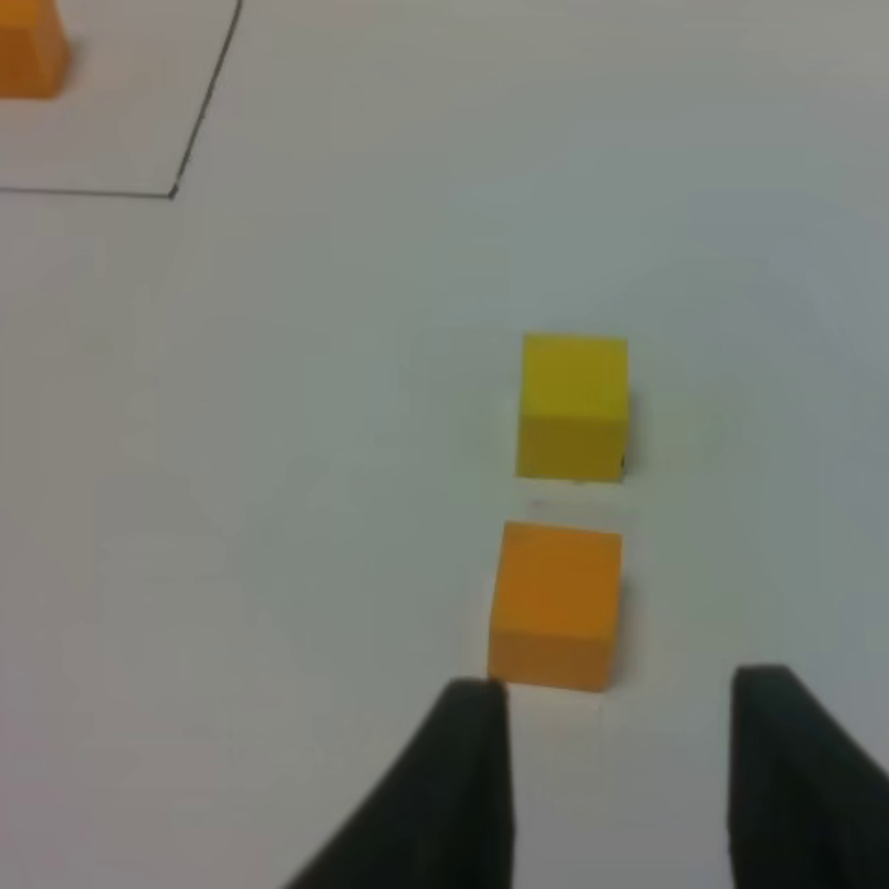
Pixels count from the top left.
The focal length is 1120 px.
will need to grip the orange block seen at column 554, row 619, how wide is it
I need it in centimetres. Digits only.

3.9

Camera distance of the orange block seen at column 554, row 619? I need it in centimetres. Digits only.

36.0

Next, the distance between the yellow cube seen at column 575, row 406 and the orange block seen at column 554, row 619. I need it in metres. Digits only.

0.089

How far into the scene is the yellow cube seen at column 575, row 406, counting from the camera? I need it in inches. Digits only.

16.3

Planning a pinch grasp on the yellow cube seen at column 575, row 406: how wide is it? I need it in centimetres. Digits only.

4.0

